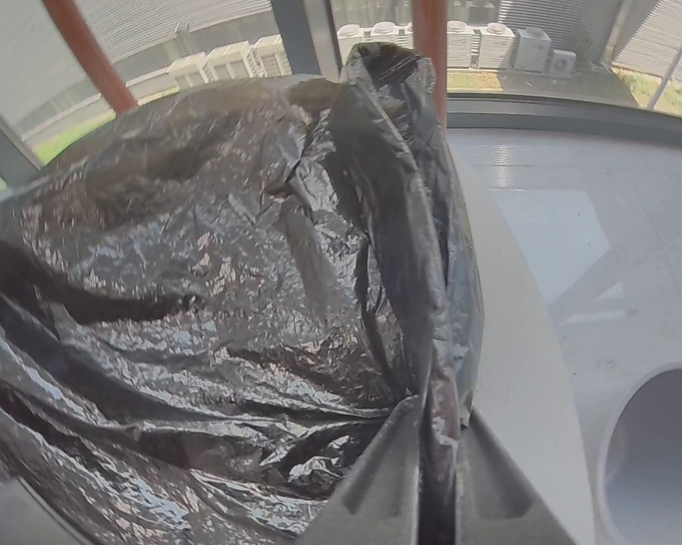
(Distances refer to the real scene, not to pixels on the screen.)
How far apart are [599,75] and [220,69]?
3.334 feet

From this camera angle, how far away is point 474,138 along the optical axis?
68.0cm

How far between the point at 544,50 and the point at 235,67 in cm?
78.3

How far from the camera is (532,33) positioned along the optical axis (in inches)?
18.89

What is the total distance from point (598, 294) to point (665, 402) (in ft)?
0.946

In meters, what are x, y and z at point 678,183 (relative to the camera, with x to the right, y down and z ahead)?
(0.937, -0.247, 0.479)

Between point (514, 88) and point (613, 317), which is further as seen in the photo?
point (514, 88)

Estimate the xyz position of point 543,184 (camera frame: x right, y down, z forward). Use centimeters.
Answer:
(47.0, -21.0, 58.5)

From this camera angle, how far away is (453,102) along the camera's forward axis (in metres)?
0.669

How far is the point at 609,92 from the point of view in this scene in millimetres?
528

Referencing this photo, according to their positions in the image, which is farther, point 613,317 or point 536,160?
point 536,160

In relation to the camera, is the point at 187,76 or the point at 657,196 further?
the point at 187,76

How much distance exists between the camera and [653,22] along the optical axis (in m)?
0.317

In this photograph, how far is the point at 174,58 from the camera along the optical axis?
0.663 metres

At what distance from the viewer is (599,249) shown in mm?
490

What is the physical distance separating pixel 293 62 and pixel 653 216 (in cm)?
91.7

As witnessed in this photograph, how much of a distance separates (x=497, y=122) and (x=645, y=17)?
505 millimetres

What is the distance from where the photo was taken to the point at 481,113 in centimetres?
62.5

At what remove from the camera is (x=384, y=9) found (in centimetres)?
52.6

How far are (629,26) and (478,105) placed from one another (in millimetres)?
468

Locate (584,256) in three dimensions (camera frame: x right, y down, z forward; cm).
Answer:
(50.4, -2.8, 49.5)
